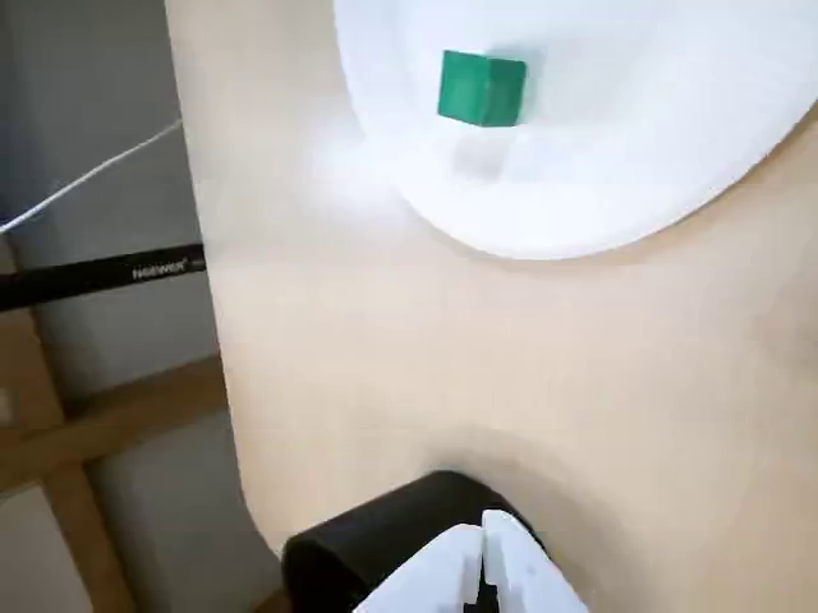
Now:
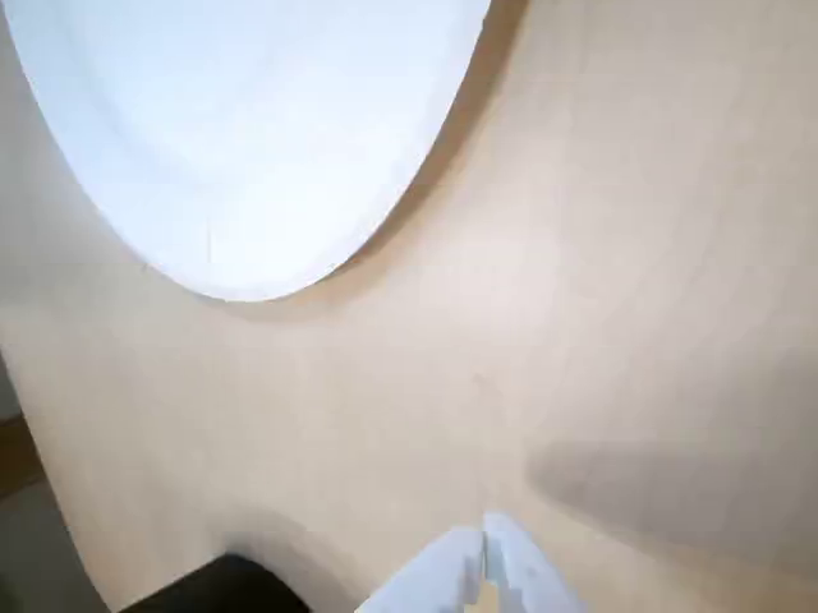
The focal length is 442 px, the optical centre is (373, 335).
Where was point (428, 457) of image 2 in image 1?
[665, 400]
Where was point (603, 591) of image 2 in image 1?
out of view
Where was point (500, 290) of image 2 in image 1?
[775, 259]
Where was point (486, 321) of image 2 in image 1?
[756, 284]
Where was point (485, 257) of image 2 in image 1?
[765, 232]
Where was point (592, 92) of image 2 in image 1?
out of view
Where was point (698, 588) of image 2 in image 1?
out of view
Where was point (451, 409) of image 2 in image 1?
[702, 358]
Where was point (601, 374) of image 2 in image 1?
out of view
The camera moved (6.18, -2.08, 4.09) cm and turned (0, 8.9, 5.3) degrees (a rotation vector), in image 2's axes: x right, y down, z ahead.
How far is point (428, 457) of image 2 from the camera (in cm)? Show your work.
Match in image 1: (665, 400)
Lens distortion: small
Without the rotation = (665, 400) rotated by (0, -8.9, -5.3) degrees = (579, 373)
Disparity in x = 579 - 428 = 151 px
Pixels from centre = 579 - 373 = 206 px
Depth = (focal length * move right - pixels from centre * move ahead) / disparity = (442 * 6.18 - 206 * 4.09) / 151 = (2731.56 - 842.54) / 151 = 1889.02 / 151 = 12.5 cm
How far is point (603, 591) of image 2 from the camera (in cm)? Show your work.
Match in image 1: out of view, so can't triangulate
Estimated depth ~ 10.8 cm
